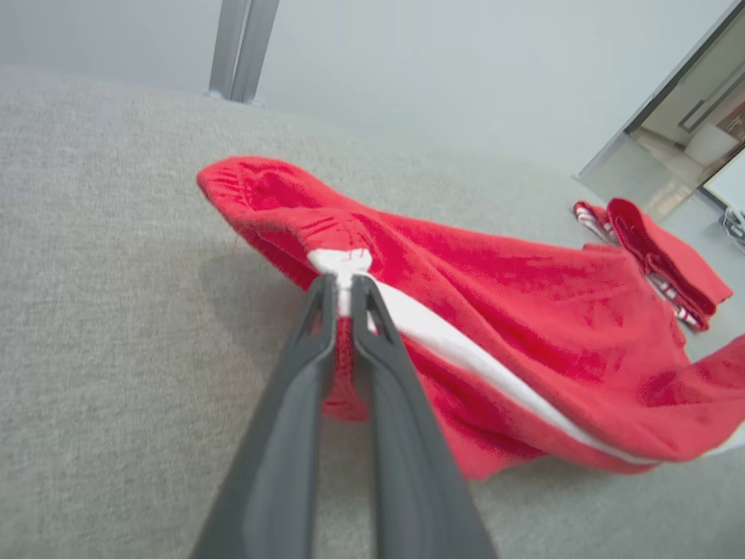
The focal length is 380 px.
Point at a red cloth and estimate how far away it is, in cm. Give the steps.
Pixel: (668, 258)
Endpoints: (608, 204), (715, 309)
Span in the image = sqrt((715 - 608)^2 + (309 - 204)^2) = 150 px
Actual span: about 14.3 cm
Depth = focal length * actual span / span in the image = 380 * 14.3 / 150 = 36.2 cm
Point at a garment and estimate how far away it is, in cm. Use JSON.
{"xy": [537, 324], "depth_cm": 18.3}
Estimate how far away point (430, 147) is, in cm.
42.6
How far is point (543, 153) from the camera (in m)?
0.962
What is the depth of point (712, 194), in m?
3.081
